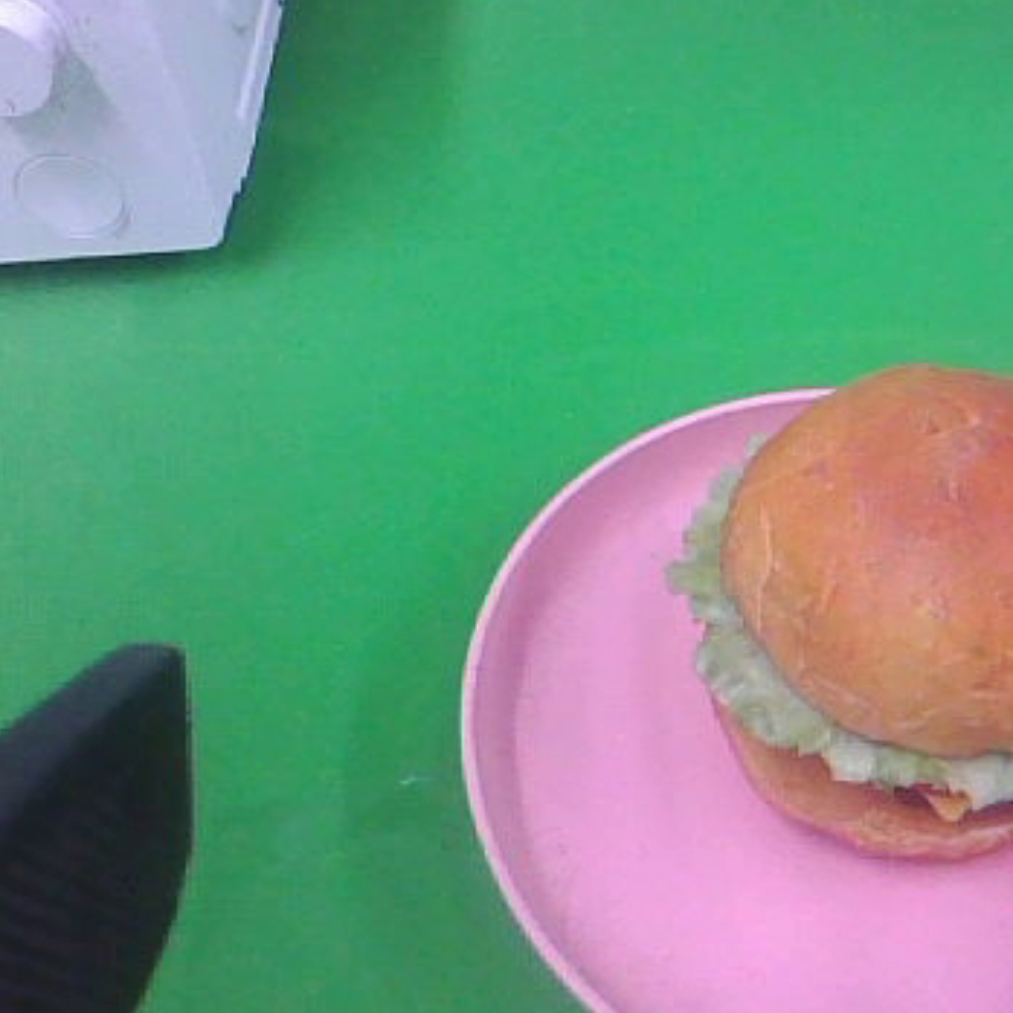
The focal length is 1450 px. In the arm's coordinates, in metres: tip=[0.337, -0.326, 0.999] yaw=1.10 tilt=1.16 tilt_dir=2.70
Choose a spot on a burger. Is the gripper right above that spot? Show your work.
Burger: at (947, 579)
Where the gripper would land: below the picture
Gap right in the picture ≈ 0.058 m
Gap up in the picture ≈ 0.131 m
Picture right, in the arm's axes = (cos(yaw), sin(yaw)) = (cos(1.10), sin(1.10)) = (0.454, 0.891)
Picture up, in the arm's axes = (-sin(yaw), cos(yaw)) = (-0.891, 0.454)
Move = gap right * picture right + gap up * picture up = 0.058 * (0.454, 0.891) + 0.131 * (-0.891, 0.454) = (-0.090, 0.111) m
New position = tip + move = (0.337, -0.326) + (-0.090, 0.111) = (0.247, -0.215) m
Distance to move = sqrt((-0.090)^2 + 0.111^2) = 0.143 m
Lined up (within 0.02 m)? 0.143 >= 0.02, so no
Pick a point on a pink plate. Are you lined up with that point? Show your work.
Pink plate: at (602, 814)
Where the gripper would land: below the picture
Gap right in the picture ≈ -0.019 m
Gap up in the picture ≈ 0.134 m
Picture right, in the arm's axes = (cos(yaw), sin(yaw)) = (cos(1.10), sin(1.10)) = (0.454, 0.891)
Picture up, in the arm's axes = (-sin(yaw), cos(yaw)) = (-0.891, 0.454)
Move = gap right * picture right + gap up * picture up = -0.019 * (0.454, 0.891) + 0.134 * (-0.891, 0.454) = (-0.128, 0.044) m
New position = tip + move = (0.337, -0.326) + (-0.128, 0.044) = (0.209, -0.282) m
Distance to move = sqrt((-0.128)^2 + 0.044^2) = 0.135 m
Lined up (within 0.02 m)? 0.135 >= 0.02, so no
